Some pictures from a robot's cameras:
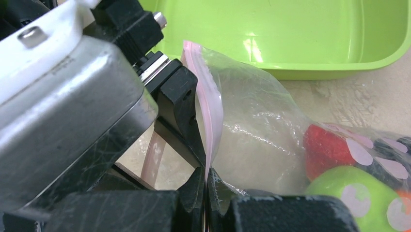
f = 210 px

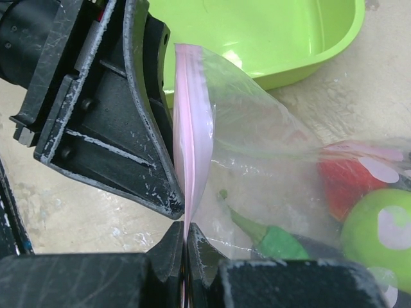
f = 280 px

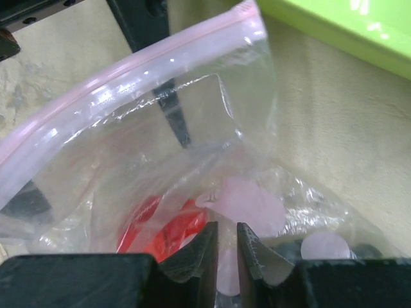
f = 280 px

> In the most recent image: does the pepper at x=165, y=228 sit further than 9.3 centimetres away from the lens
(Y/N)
Y
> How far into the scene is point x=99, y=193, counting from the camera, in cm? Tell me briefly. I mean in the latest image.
Estimated at 21.6 centimetres.
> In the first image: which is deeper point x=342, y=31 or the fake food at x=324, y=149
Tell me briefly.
Point x=342, y=31 is the more distant one.
